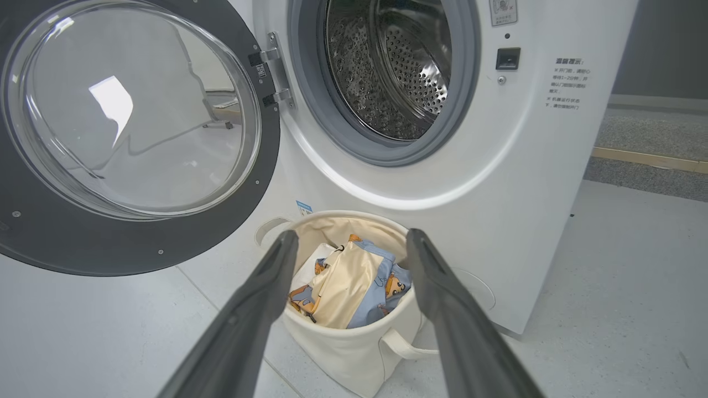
> Which is at a greater distance from the camera, pixel (607,284) or pixel (441,195)? Use a full sentence.
When pixel (607,284) and pixel (441,195) are compared by camera distance, the farther is pixel (607,284).
> Need to know how much deeper pixel (565,244) is than pixel (222,192). [cm] Use a full sentence.
With pixel (222,192) set to zero depth, pixel (565,244) sits at 17.9 centimeters.
> How far is pixel (639,381) from me, looking through this camera in cm? Use a full sentence.
The distance from the camera to pixel (639,381) is 40.0 centimeters.
> distance camera pixel (255,99)
[cm] Use a full sentence.
The distance between the camera and pixel (255,99) comes out to 48.6 centimeters.
> Quick one: depth of pixel (391,290) in cm? Use a full sentence.
Measured from the camera, pixel (391,290) is 41.3 centimeters away.
> how far apart pixel (255,99) and pixel (639,381)
[cm] Use a full sentence.
Measured in 3D, the distance from pixel (255,99) to pixel (639,381) is 79.2 centimeters.
